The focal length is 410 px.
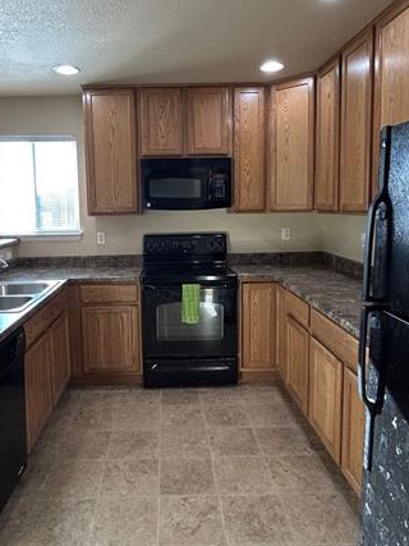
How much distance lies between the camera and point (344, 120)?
8.67 ft

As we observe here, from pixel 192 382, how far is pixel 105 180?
1781mm

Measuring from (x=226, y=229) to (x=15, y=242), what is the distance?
1882 mm

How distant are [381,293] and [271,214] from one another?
8.09 feet

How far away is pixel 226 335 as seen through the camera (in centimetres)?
328

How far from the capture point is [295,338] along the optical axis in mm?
2948

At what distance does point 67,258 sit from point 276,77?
236cm

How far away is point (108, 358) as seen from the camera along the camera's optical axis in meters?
3.26

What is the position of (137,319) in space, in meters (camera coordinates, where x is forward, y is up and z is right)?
(3.24, -0.35, -0.55)

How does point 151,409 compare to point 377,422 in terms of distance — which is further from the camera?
point 151,409

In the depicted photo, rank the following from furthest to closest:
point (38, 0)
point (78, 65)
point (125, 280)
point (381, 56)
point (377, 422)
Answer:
point (125, 280)
point (78, 65)
point (381, 56)
point (38, 0)
point (377, 422)

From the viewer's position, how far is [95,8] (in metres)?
1.90

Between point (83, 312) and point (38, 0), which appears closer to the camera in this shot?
point (38, 0)

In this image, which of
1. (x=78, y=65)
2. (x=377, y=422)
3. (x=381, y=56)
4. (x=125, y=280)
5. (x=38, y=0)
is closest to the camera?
(x=377, y=422)

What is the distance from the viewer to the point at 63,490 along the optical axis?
2133mm

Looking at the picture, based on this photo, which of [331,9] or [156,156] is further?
[156,156]

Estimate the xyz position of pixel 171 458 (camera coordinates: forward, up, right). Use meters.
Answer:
(2.43, -1.06, -0.20)

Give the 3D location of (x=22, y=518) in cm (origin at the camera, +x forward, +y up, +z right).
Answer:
(194, -115, -87)

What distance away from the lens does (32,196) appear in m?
3.61

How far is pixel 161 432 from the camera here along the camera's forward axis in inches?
106

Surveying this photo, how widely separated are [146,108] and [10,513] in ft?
9.29

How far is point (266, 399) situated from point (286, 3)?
101 inches

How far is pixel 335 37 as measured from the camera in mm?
2438
